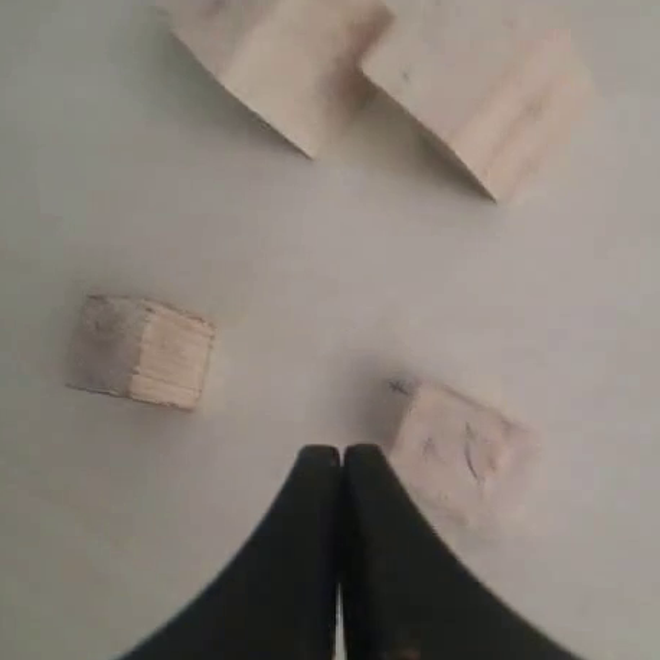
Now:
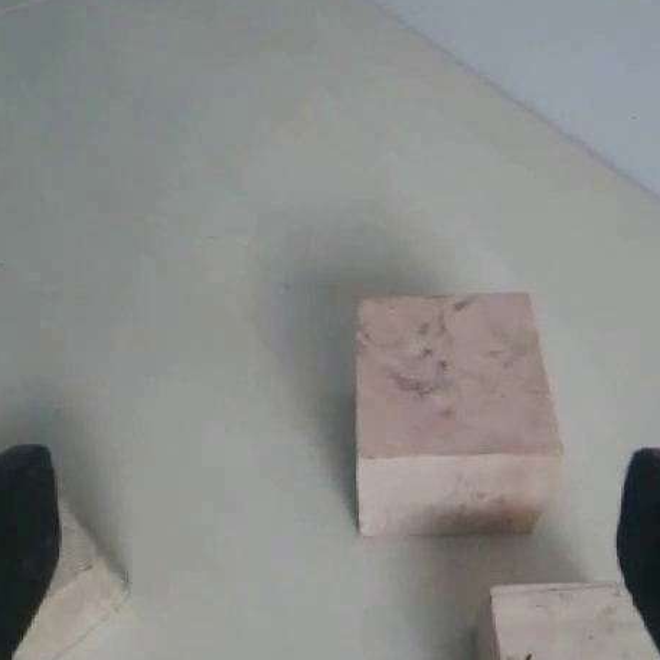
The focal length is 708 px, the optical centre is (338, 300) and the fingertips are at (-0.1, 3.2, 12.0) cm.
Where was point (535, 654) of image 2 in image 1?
[410, 73]
